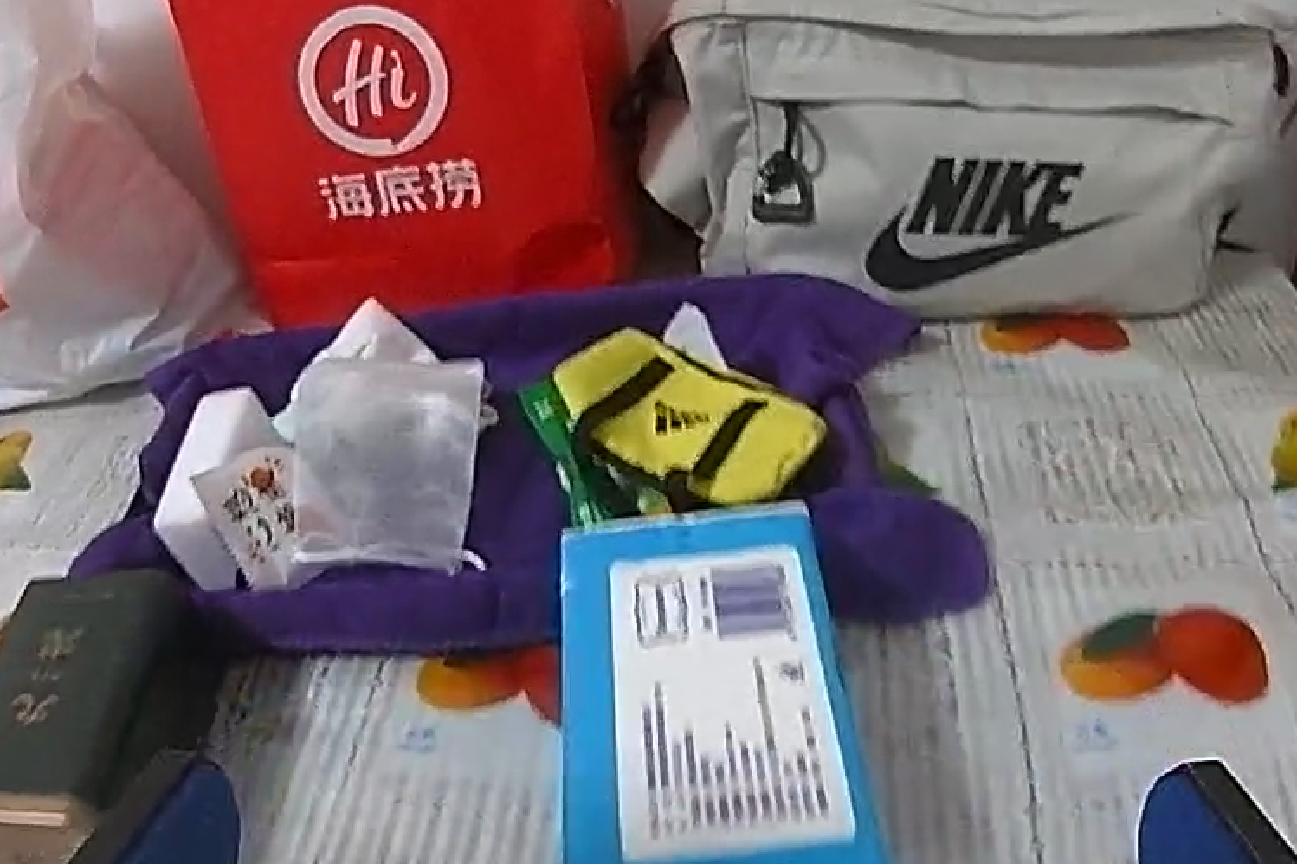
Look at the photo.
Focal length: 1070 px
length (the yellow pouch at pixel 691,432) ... 108 millimeters.
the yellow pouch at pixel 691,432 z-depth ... 428 millimeters.
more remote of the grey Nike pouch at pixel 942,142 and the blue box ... The grey Nike pouch.
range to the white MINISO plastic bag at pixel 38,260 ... 505 millimeters.
